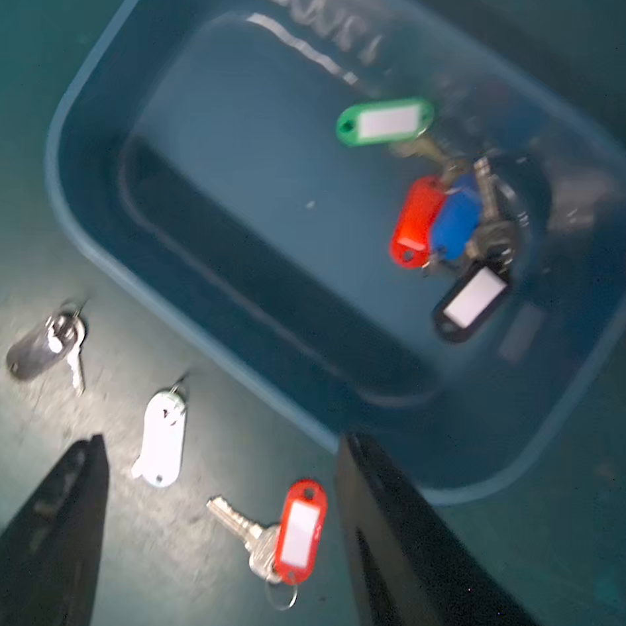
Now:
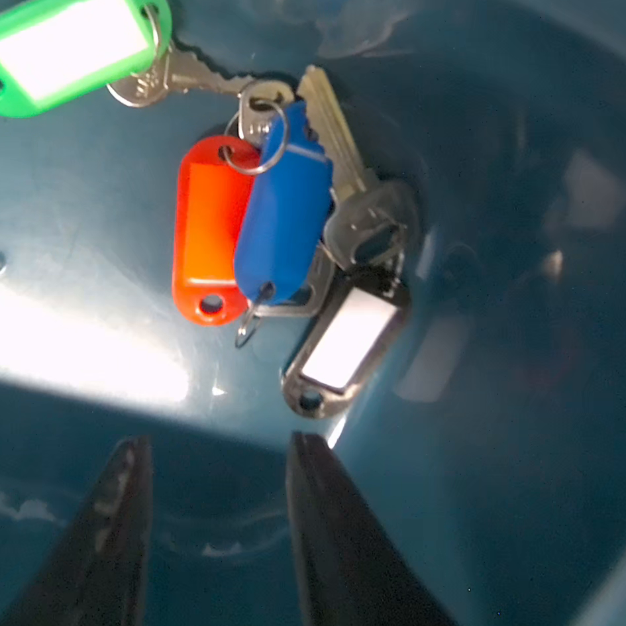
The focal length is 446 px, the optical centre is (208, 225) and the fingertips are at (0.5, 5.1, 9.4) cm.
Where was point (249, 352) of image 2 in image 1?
[418, 293]
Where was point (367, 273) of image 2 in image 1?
[490, 264]
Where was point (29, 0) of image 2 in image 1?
[377, 102]
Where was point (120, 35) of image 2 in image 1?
[410, 125]
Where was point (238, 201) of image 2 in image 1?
[435, 207]
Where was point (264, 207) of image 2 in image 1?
[447, 212]
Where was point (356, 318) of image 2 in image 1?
[480, 286]
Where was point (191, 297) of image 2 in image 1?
[399, 249]
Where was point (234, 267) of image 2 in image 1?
[425, 238]
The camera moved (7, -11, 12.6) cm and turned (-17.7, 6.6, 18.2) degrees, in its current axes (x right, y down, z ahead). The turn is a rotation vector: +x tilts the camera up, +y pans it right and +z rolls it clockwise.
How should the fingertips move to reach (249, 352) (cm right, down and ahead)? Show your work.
Match in image 1: (418, 293)
Lens distortion: small
Corrected for the turn = (418, 293) rotated by (17.7, -6.6, -18.2) degrees = (351, 97)
Disparity in y = 97 − 352 = -255 px
Pixels from centre = 97 − 225 = -128 px
Depth = (focal length × move down − pixels from centre × move ahead) ÷ disparity = (446 × (-11) − (-128) × 12.6) ÷ (-255) = (-4906 − (-1612.8)) ÷ (-255) = -3293.2 ÷ (-255) = 12.9 cm
Right of the camera ≈ 1.2 cm
Down from the camera ≈ 3.4 cm
From the fingertips = (right, down, depth) − fingertips = (1.2, 3.4, 12.9) − (0.5, 5.1, 9.4) = (0.7, -1.7, 3.5) cm
Would closing now pinch that exact spot? no
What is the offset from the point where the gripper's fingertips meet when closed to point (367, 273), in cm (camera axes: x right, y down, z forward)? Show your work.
Match in image 1: (490, 264)
Lens distortion: small
Corrected for the turn = (490, 264) rotated by (17.7, -6.6, -18.2) degrees = (411, 46)
Disparity in y = 46 − 273 = -227 px
Pixels from centre = 46 − 225 = -179 px
Depth = (focal length × move down − pixels from centre × move ahead) ÷ disparity = (446 × (-11) − (-179) × 12.6) ÷ (-227) = (-4906 − (-2255.4)) ÷ (-227) = -2650.6 ÷ (-227) = 11.7 cm
Right of the camera = (x − centre x) × depth ÷ focal length = (367 − 208) × 11.7 ÷ 446 = 4.2 cm
Down from the camera = (y − centre y) × depth ÷ focal length = (273 − 225) × 11.7 ÷ 446 = 1.3 cm
From the fingertips = (right, down, depth) − fingertips = (4.2, 1.3, 11.7) − (0.5, 5.1, 9.4) = (3.7, -3.8, 2.3) cm
Would closing now pinch that exact spot? no
